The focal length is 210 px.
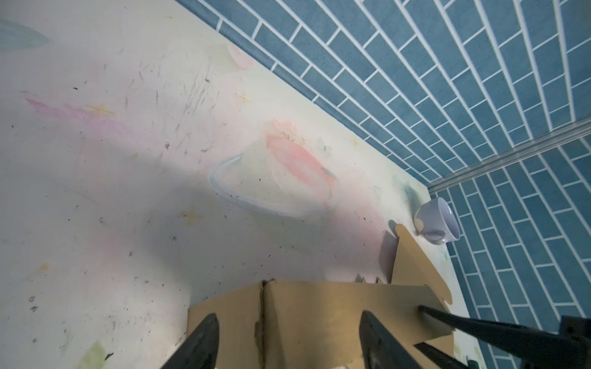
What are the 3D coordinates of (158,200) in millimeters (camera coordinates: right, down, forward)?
(-138, -1, 222)

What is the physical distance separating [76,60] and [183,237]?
0.696ft

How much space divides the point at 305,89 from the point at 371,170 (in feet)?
0.868

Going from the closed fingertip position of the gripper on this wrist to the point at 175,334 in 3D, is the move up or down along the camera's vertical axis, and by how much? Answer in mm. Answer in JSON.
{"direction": "down", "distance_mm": 63}

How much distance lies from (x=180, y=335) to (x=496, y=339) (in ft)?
0.808

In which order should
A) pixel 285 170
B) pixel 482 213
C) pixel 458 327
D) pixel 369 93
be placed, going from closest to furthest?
pixel 458 327
pixel 285 170
pixel 369 93
pixel 482 213

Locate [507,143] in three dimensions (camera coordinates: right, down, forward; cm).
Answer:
(70.0, -17.5, 66.1)

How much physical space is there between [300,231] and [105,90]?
0.291 m

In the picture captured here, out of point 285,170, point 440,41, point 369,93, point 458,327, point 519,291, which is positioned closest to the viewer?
point 458,327

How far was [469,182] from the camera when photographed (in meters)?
0.775

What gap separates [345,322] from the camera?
123 millimetres

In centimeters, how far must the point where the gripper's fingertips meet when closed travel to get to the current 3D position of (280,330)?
1.2

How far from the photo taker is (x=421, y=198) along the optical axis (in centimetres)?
73.3

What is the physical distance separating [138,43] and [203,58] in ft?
0.283

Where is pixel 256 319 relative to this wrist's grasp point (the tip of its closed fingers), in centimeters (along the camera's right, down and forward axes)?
(-1.6, 0.8, 1.7)

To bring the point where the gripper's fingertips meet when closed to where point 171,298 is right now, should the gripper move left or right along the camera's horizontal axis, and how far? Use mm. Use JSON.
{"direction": "left", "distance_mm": 110}

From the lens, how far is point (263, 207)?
0.988 ft

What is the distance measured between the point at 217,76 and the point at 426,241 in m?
0.682

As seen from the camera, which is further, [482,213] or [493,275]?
[482,213]

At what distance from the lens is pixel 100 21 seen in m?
0.255

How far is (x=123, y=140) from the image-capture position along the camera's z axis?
0.728 ft

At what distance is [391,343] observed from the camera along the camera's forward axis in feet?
0.234

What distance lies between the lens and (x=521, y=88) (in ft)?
1.650

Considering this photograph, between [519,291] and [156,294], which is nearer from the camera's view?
[156,294]

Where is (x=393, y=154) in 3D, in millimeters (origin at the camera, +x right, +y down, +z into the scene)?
(366, -150, 715)

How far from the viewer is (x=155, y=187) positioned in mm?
225

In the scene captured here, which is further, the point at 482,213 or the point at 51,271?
the point at 482,213
